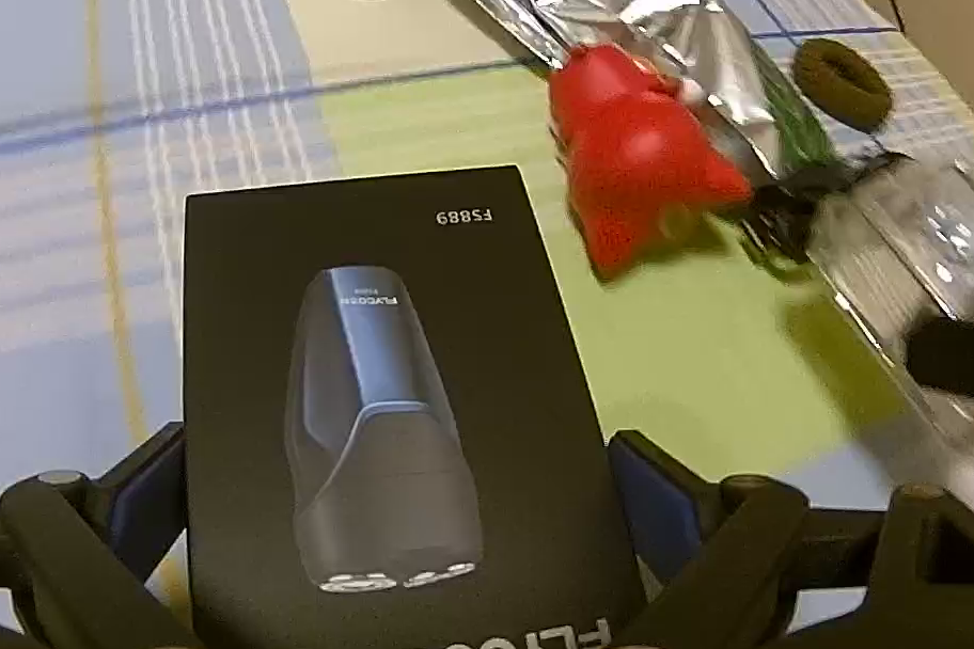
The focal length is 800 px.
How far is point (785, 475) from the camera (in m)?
0.203
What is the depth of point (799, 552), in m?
0.079
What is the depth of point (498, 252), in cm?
14.9
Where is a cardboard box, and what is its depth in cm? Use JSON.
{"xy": [399, 473], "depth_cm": 12.0}
